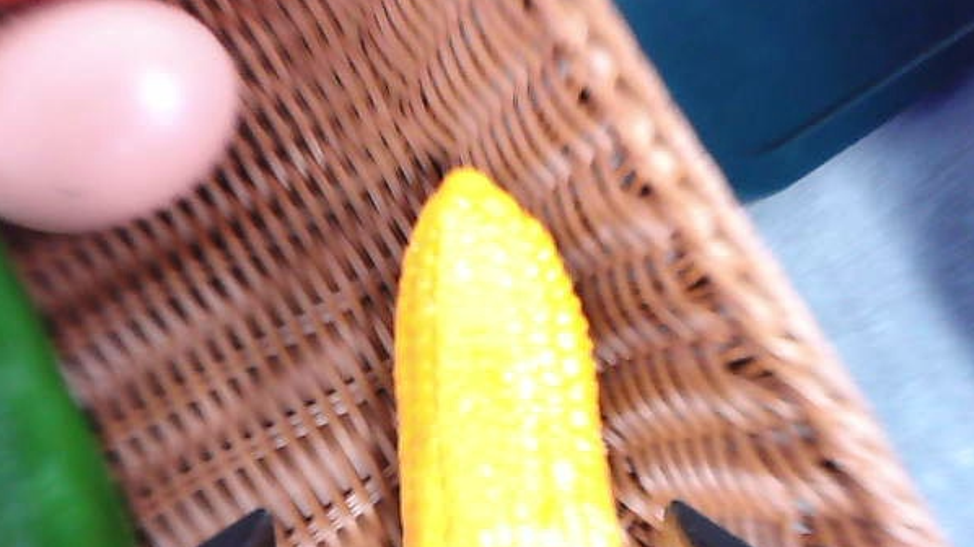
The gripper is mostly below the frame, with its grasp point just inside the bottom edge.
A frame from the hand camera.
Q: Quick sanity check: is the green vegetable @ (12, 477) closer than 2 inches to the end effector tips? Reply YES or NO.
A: NO.
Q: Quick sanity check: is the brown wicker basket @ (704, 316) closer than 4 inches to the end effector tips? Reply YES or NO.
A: YES.
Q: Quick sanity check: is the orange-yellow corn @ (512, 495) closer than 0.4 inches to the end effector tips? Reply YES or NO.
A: NO.
